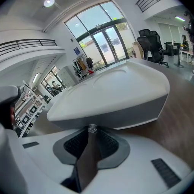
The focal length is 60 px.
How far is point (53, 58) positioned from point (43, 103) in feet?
12.175

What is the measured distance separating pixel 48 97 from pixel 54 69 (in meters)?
2.931

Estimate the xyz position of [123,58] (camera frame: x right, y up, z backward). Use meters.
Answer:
(1.971, 2.779, -3.515)

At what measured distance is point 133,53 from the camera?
286.2 cm

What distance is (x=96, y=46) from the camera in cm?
308.6

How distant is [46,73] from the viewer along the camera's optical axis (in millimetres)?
3747

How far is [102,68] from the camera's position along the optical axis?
4.091 meters

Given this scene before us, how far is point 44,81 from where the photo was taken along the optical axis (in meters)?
4.371

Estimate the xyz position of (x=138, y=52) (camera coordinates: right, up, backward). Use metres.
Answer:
(2.357, 2.451, -2.344)

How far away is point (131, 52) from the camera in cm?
310.4

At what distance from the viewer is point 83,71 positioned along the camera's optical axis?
359.6cm

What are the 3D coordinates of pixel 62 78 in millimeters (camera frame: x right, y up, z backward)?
(-2604, 1437, -3751)

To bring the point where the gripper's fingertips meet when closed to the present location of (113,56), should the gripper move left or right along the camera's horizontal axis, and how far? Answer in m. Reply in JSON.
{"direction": "right", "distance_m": 1.245}

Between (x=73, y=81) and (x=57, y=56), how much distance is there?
221.3 centimetres

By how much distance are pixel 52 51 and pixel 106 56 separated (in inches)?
134.18

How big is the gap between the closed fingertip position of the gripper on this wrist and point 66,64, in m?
4.709

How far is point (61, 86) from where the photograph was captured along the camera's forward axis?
470.9 centimetres

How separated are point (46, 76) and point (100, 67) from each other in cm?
509.1

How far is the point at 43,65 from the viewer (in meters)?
2.721

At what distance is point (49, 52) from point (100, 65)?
3.308 m

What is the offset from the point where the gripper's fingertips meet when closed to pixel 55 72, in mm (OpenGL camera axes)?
(-3526, 2205, -3815)
